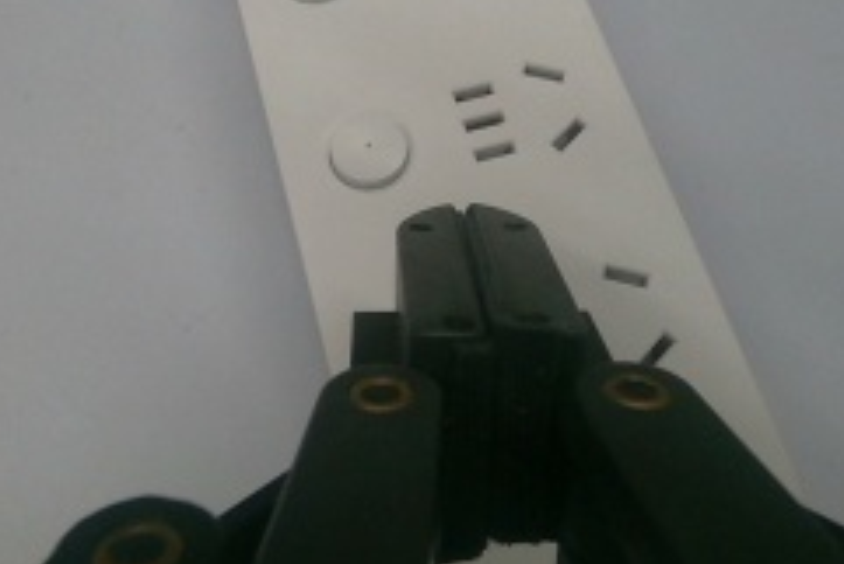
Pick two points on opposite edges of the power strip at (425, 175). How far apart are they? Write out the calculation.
Actual size ≈ 6.7 cm
Edge pixels: (296, 233), (623, 87)
Apparent size = √((623 − 296)² + (233 − 87)²) = 358 px
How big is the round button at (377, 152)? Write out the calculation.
Actual size ≈ 1.4 cm
Edge pixels: (330, 152), (407, 152)
Apparent size = 407 − 330 = 77 px
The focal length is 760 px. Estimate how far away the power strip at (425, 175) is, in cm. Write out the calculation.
Distance = focal length × actual size ÷ apparent size = 760 × 6.7 ÷ 358 = 14.2 cm
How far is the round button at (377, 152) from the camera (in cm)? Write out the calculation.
Distance = focal length × actual size ÷ apparent size = 760 × 1.4 ÷ 77 = 13.8 cm
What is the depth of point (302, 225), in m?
0.135
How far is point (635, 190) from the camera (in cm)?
13.5
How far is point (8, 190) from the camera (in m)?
0.173
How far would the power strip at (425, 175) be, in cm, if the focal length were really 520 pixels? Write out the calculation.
Distance = focal length × actual size ÷ apparent size = 520 × 6.7 ÷ 358 = 9.7 cm
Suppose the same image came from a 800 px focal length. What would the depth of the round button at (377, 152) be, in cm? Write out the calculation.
Distance = focal length × actual size ÷ apparent size = 800 × 1.4 ÷ 77 = 14.5 cm
